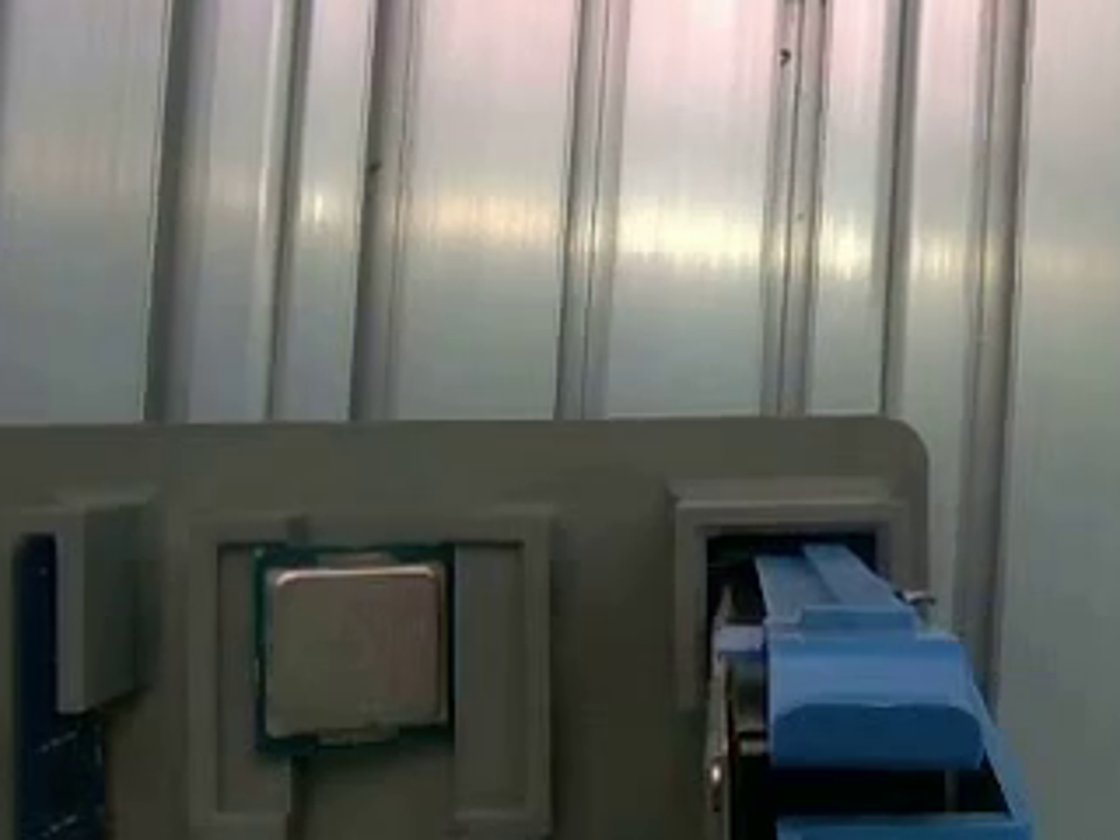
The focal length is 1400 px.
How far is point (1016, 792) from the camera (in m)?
0.119
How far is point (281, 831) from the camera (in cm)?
24.8
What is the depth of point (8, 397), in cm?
26.7
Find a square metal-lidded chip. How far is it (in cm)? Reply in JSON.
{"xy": [351, 617], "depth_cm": 25.0}
